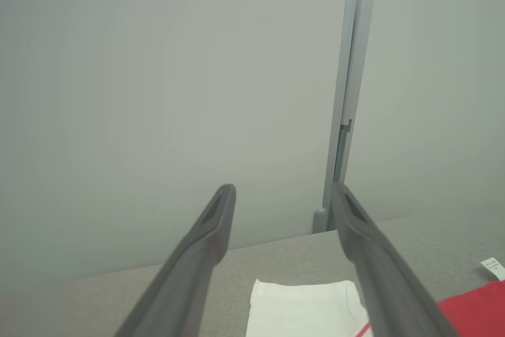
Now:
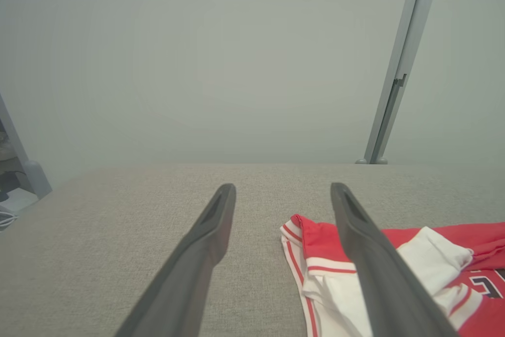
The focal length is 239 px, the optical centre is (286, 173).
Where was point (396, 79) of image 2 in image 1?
[342, 125]
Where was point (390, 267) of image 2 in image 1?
on the gripper
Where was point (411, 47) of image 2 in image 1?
[352, 92]
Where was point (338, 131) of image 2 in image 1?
[290, 184]
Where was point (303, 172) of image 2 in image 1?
[250, 271]
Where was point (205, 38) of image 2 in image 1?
[117, 104]
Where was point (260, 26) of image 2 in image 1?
[185, 85]
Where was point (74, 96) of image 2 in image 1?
out of view
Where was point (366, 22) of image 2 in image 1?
[303, 72]
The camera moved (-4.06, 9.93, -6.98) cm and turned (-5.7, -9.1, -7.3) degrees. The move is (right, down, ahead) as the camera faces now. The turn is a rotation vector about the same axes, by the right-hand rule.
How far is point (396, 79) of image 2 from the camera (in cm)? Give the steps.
Same point in image 1: (342, 125)
Lens distortion: small
Without the rotation = (342, 125) rotated by (5.7, 9.1, 7.3) degrees = (394, 107)
Parallax in y = 107 - 79 = 28 px
Pixels from centre = 107 - 173 = -66 px
Depth = (focal length · move down - pixels from centre · move ahead) / parallax = (239 · 9.93 - (-66) · (-6.98)) / 28 = (2373.27 - 460.68) / 28 = 1912.59 / 28 = 68.3 cm
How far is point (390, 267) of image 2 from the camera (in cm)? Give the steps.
Same point in image 1: it moves with the camera, so can't triangulate
Depth by eye ≈ 6.4 cm
